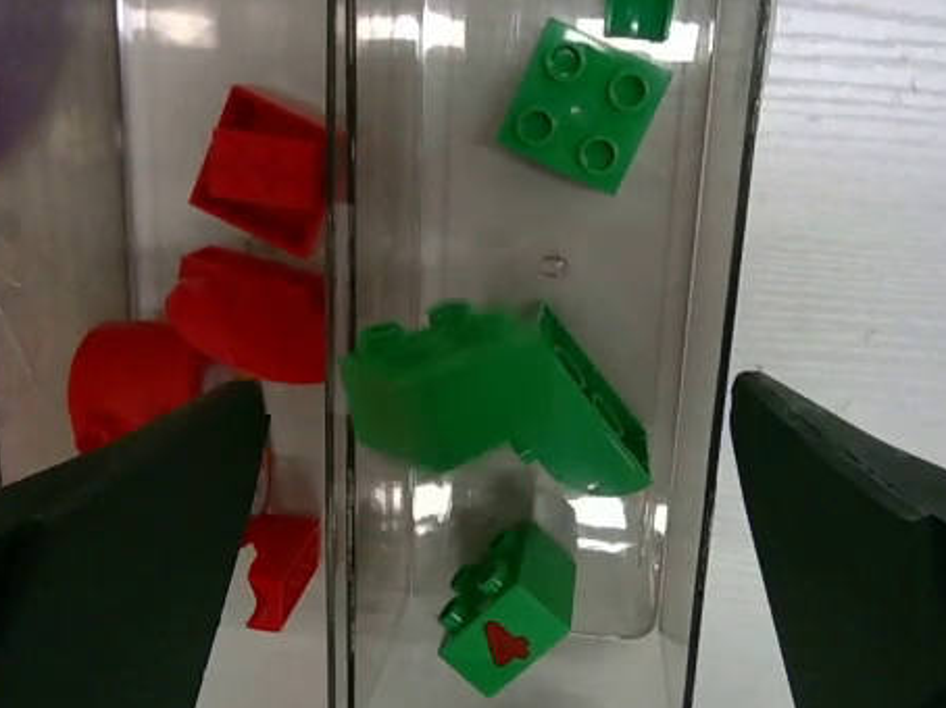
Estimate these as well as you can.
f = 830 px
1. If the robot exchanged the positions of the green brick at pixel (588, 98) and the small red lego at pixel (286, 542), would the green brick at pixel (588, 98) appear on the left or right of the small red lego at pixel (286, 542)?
left
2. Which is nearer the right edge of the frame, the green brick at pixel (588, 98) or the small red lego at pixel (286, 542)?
the green brick
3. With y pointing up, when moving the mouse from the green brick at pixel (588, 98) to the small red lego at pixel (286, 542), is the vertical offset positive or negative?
negative
